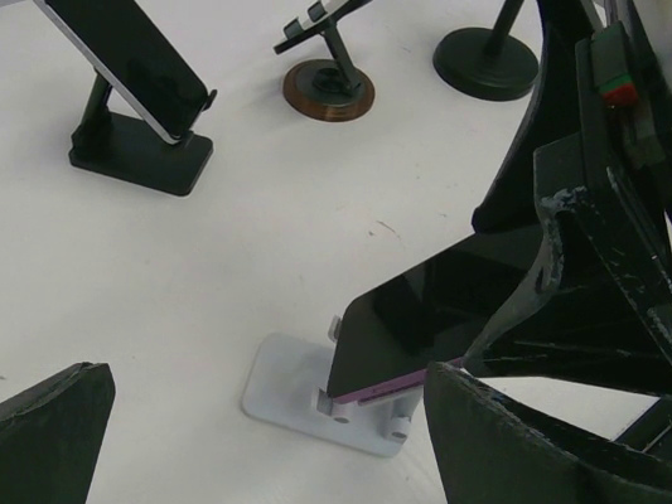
What's the forward offset of the black block stand located at 119,150 from the fingertips along the tool axis? -> I'd say 33.6 cm.
lateral delta fingertips to the white stand located at 286,400 -> It's 1.3 cm to the right.
gripper has to go right for the black block stand located at 119,150? -> no
Do you know how far the fingertips are from the phone located at 107,25? -> 33.7 cm in a straight line.
